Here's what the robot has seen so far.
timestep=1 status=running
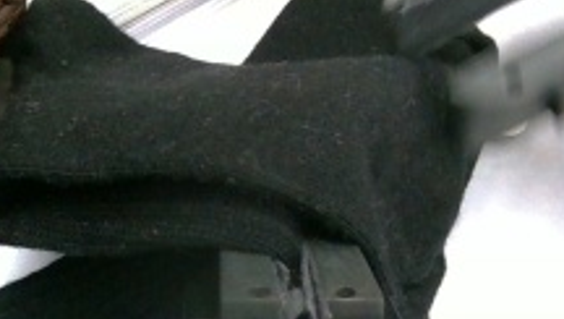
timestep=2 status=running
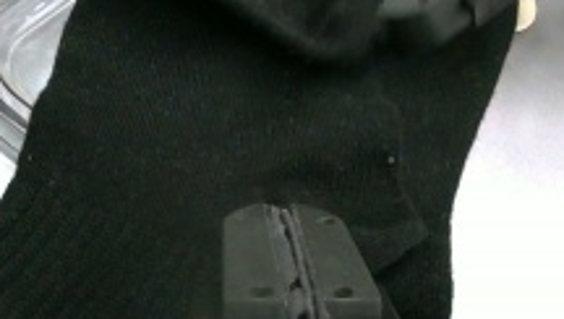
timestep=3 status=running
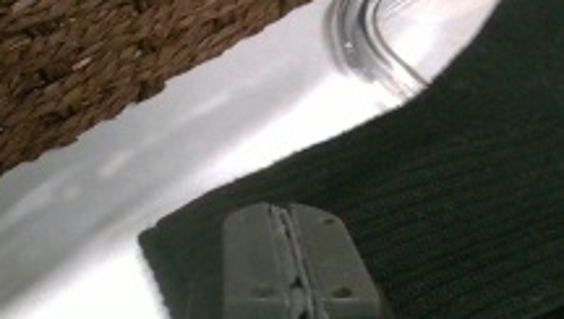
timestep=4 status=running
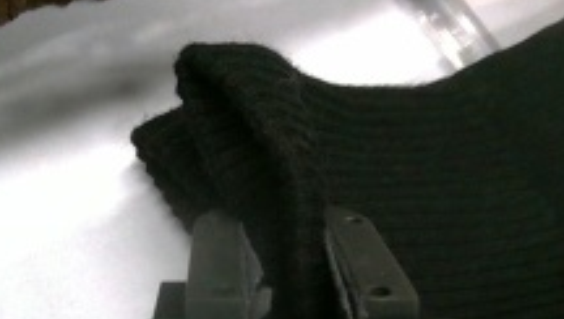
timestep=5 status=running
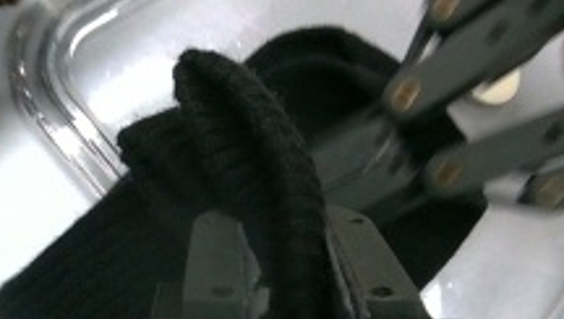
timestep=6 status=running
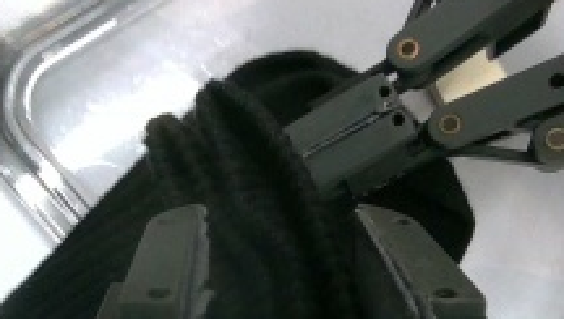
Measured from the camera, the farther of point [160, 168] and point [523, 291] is point [523, 291].
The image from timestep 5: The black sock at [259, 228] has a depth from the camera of 92 mm.
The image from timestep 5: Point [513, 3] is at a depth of 134 mm.
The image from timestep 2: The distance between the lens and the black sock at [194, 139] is 125 mm.
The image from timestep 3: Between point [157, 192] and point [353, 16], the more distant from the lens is point [353, 16].
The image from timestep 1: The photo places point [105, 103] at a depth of 99 mm.
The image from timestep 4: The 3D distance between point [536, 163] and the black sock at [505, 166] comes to 11 mm.
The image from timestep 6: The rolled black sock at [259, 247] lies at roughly 102 mm from the camera.
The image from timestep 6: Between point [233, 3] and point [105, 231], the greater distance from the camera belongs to point [233, 3].
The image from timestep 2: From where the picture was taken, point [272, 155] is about 129 mm away.
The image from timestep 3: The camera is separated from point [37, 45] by 121 mm.
